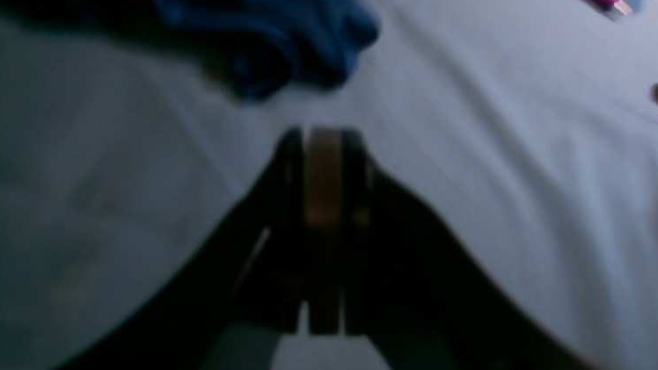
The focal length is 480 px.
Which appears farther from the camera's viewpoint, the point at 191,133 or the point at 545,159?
the point at 545,159

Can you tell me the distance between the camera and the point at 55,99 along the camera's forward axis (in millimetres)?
236

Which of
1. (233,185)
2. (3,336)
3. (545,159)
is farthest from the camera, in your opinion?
(545,159)

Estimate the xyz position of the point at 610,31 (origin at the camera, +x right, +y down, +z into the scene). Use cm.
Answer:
(27.8, -15.2, 47.4)

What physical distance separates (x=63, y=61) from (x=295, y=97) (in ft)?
0.403

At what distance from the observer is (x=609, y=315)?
11.44 inches

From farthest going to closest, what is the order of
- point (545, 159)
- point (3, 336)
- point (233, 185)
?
point (545, 159)
point (233, 185)
point (3, 336)

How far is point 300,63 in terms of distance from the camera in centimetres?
30.2

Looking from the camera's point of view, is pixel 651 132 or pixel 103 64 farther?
pixel 651 132

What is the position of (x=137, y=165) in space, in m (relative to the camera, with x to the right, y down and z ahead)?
(-0.093, -0.009, 0.235)

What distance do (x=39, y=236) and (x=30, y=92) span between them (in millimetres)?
76

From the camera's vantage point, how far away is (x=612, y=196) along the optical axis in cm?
34.8

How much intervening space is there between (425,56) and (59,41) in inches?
9.16

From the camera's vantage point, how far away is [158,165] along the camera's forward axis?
0.782 ft

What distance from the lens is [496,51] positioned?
0.385 m

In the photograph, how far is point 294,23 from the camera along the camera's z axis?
305 millimetres

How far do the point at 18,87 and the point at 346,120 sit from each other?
17.1cm

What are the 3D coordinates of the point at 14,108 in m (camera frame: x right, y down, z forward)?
(-0.147, -0.036, 0.227)

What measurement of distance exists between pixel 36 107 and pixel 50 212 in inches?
2.21

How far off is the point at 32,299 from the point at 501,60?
13.79 inches

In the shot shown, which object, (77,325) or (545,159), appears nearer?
(77,325)

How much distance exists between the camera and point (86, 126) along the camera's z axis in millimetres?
235

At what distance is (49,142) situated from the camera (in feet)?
0.737
